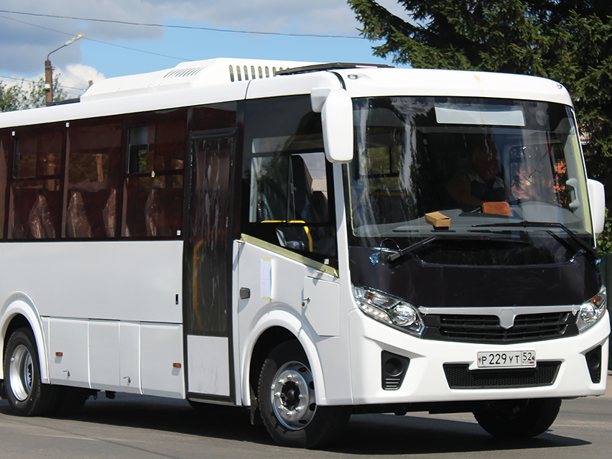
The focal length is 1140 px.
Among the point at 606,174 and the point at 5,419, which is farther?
the point at 606,174

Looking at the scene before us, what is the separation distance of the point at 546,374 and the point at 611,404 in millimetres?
5797

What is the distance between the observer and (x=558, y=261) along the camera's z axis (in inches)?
361

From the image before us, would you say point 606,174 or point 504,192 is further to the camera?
point 606,174

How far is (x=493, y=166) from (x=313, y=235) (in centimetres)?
154

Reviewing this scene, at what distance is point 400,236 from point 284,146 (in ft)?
4.72

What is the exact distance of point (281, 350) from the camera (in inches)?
372

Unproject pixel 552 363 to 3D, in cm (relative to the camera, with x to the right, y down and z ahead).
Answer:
(196, 107, 911)

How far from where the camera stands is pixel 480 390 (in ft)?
28.9

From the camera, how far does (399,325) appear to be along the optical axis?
8661 millimetres

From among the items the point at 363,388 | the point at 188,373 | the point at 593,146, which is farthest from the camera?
the point at 593,146

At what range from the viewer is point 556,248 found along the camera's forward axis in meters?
9.20

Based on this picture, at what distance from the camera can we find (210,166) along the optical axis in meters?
10.3

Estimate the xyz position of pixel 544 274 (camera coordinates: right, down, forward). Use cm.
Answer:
(188, 35, 906)

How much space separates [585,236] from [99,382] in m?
5.09

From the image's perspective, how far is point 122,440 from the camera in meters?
10.2

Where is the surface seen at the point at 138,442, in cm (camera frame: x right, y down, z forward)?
(-148, 188, 1010)

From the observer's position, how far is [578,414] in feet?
43.4

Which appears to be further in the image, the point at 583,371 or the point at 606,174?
the point at 606,174

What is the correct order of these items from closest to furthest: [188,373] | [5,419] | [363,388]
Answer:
[363,388]
[188,373]
[5,419]

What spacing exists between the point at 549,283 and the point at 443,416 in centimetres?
412

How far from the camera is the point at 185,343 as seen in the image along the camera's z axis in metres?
10.4

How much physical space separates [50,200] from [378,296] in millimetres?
5062
